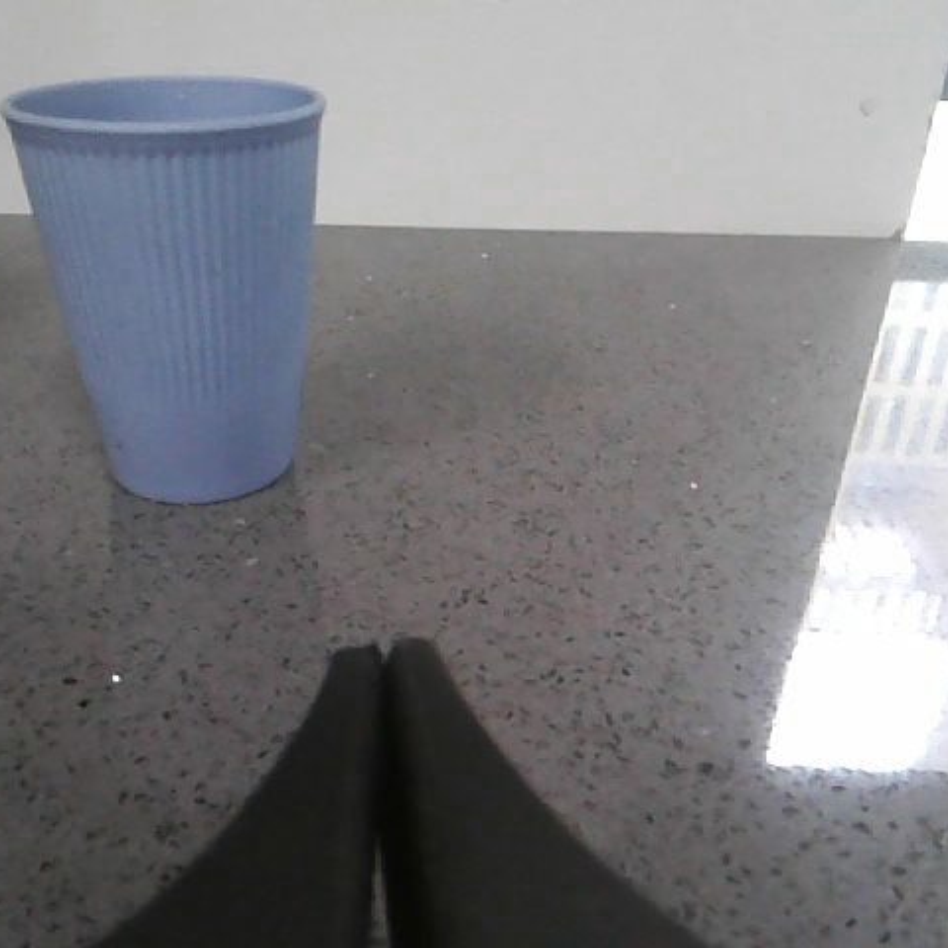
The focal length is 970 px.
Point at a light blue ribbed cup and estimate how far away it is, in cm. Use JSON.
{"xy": [170, 275], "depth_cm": 23.6}
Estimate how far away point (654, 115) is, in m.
0.51
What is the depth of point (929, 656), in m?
0.23
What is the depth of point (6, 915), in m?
0.17
